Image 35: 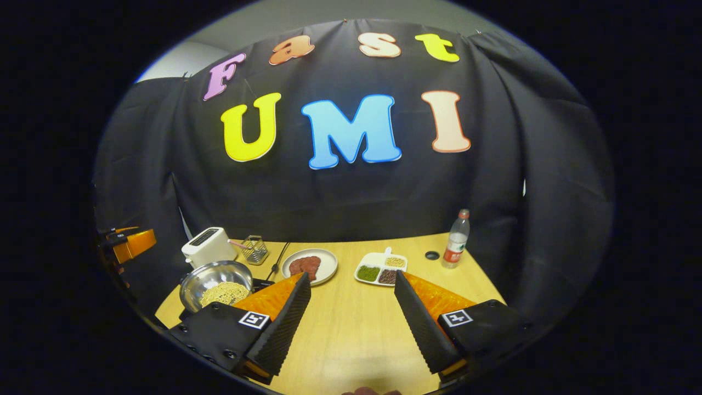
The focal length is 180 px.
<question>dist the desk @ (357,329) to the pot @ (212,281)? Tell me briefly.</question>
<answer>I get 17.9 inches.</answer>
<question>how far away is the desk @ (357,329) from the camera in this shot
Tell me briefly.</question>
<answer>12.7 inches, roughly.</answer>
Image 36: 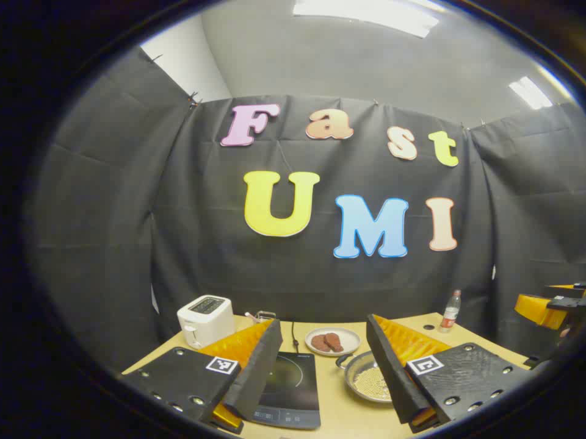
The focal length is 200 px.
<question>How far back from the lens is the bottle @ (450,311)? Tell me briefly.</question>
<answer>The camera is 20.2 inches from the bottle @ (450,311).</answer>
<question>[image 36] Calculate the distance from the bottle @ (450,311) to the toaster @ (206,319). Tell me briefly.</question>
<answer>Just about 35.8 inches.</answer>
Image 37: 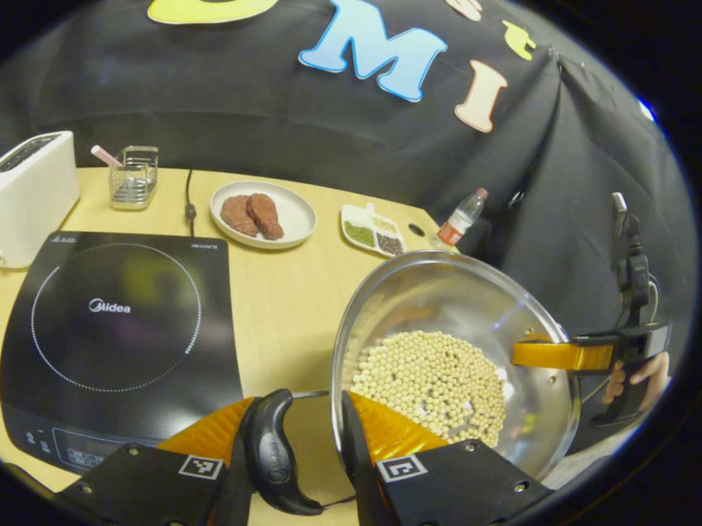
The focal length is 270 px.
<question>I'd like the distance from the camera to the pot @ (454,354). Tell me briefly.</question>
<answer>About 9.4 inches.</answer>
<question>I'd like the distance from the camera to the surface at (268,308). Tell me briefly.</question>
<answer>Somewhere near 14.4 inches.</answer>
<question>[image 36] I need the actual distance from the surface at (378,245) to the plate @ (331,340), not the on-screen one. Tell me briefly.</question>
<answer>Estimated: 20.9 inches.</answer>
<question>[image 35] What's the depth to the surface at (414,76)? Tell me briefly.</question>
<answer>That's 19.8 inches.</answer>
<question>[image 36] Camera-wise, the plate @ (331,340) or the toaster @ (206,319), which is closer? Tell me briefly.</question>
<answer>The toaster is nearer the lens.</answer>
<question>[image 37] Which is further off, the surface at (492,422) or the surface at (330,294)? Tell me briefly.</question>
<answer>The more distant is the surface at (330,294).</answer>
